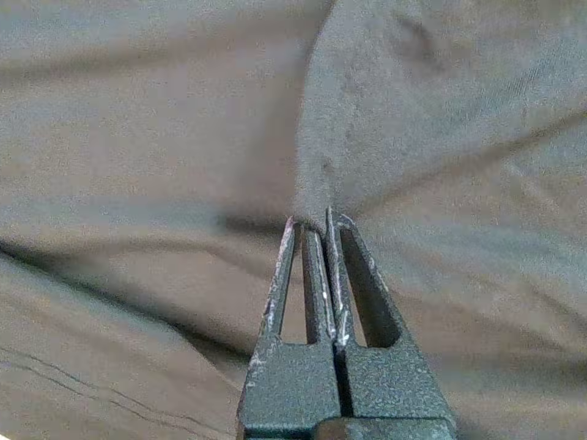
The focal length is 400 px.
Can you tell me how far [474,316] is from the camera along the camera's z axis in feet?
0.495

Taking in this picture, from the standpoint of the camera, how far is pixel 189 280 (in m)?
0.158

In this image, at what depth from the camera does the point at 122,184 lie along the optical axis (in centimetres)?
14.7

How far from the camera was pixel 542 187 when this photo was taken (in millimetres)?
140

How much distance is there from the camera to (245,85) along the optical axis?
13.9 centimetres

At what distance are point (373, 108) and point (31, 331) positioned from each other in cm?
16.8

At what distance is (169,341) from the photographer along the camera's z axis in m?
0.165

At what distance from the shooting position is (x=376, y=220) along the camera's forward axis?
14.5 cm

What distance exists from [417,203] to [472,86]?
0.143 ft

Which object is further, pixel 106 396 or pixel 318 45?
pixel 106 396

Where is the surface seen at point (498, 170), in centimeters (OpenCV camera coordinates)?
(7.2, -1.8, 14.0)

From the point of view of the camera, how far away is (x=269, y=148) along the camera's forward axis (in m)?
0.143

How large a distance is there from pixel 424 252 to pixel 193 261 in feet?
0.290

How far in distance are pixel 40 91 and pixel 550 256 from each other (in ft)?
0.637

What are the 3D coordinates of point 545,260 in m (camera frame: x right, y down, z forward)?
(0.092, 0.015, 0.144)

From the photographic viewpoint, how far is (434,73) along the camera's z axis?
0.135 meters

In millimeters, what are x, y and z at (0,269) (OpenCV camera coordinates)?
(-119, 20, 156)

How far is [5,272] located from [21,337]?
0.032 m

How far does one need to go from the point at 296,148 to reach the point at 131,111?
2.42 inches
